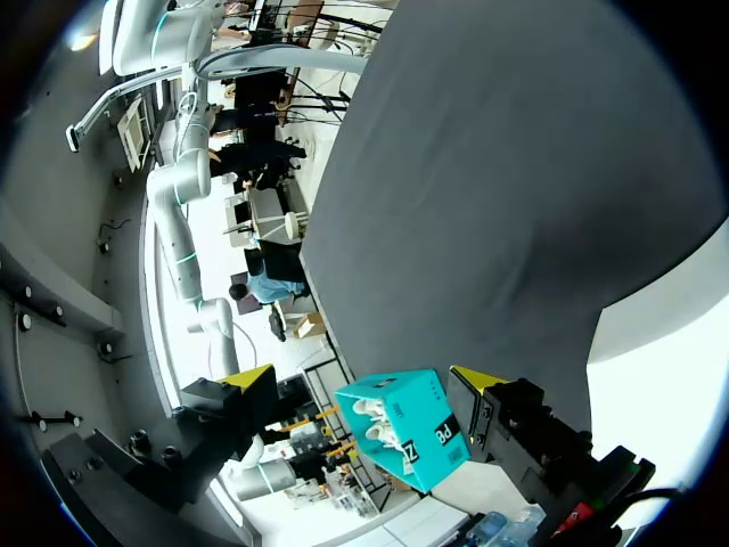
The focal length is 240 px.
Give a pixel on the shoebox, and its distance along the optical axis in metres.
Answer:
[404, 427], 0.436 metres

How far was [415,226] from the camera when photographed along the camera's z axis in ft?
1.522

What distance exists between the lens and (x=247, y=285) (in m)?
2.379

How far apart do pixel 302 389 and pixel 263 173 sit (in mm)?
2977

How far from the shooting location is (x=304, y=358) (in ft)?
10.540

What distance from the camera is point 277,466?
463 millimetres

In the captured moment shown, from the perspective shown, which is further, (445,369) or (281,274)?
(281,274)

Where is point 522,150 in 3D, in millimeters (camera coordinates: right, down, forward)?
(214, -172, 235)

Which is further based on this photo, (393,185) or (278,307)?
(278,307)

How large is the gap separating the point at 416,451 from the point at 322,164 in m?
2.679

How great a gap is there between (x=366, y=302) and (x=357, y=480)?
9.601 ft

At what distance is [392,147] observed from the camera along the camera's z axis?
17.69 inches

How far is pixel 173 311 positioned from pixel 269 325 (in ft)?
4.900

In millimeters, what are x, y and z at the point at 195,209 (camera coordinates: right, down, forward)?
(-2851, -1197, 3260)

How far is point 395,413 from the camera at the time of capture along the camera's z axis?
1.457ft

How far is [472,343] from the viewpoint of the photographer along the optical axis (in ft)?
1.333

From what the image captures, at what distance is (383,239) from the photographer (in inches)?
22.46

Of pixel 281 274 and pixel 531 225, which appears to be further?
pixel 281 274
